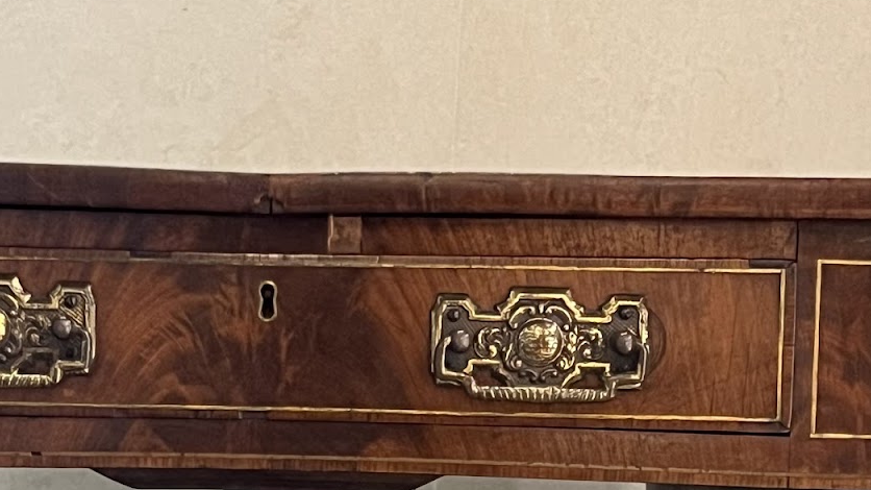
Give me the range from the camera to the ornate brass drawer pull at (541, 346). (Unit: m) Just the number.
1.339
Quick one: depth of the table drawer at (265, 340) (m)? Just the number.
1.349
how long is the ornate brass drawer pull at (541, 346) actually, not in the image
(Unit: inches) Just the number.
4.5
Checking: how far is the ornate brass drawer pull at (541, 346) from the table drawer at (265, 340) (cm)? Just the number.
14.5
